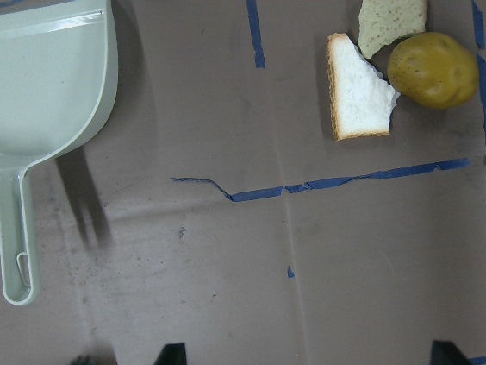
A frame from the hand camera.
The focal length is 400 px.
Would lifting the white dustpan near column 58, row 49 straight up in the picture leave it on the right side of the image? No.
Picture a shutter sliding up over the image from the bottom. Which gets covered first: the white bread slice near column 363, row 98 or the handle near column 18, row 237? The handle.
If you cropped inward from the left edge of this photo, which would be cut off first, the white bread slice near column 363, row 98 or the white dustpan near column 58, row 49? The white dustpan.
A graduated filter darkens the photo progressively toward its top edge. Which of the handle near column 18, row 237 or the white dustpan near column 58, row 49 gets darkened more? The white dustpan.
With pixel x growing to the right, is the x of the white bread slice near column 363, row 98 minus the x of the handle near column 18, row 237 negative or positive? Positive.
